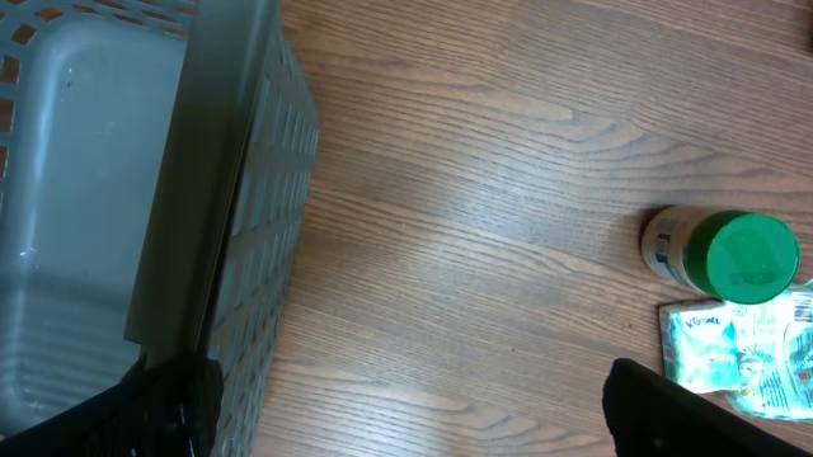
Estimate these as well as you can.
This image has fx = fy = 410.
Is the fingertip distance to the bottle shorter than 15 centimeters? Answer yes or no.
No.
